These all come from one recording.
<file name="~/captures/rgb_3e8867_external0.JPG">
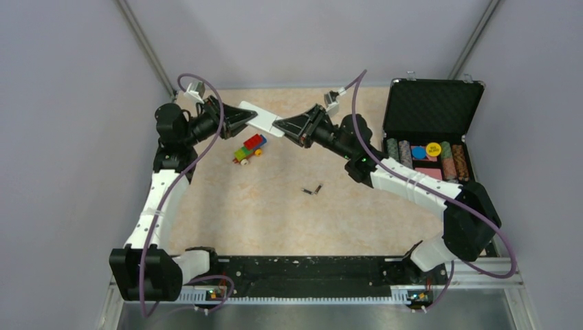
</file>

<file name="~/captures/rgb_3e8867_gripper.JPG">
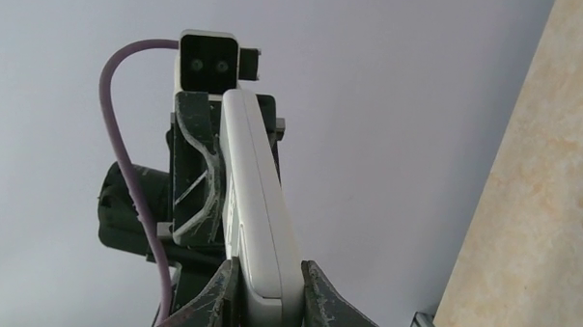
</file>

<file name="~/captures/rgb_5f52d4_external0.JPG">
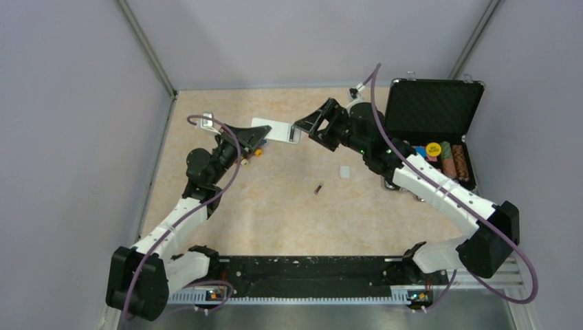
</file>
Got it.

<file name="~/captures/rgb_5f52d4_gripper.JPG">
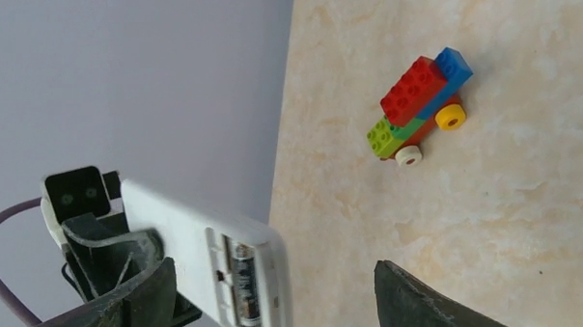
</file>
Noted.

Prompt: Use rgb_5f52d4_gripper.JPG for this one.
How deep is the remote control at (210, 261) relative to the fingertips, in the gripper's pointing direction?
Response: 18 mm ahead.

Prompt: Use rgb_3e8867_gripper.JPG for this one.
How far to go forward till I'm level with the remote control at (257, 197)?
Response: It's 12 mm.

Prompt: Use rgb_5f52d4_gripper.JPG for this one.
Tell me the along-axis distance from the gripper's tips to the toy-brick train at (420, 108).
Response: About 260 mm along the axis.

